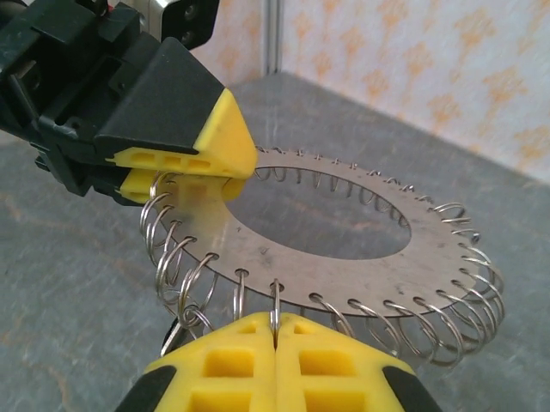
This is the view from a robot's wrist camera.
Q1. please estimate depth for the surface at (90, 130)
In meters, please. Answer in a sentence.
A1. From the lens, the surface at (90, 130) is about 0.130 m away.

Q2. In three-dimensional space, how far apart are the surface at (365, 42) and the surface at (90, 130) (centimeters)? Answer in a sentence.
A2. Measured point to point, the surface at (365, 42) and the surface at (90, 130) are 61.3 cm apart.

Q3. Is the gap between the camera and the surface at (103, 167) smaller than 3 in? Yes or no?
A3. no

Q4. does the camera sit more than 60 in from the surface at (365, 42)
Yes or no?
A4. no

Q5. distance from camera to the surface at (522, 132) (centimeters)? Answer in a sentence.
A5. The surface at (522, 132) sits 48.5 cm from the camera.

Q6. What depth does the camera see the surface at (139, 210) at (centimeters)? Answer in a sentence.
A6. The surface at (139, 210) appears at a camera distance of 39.7 cm.

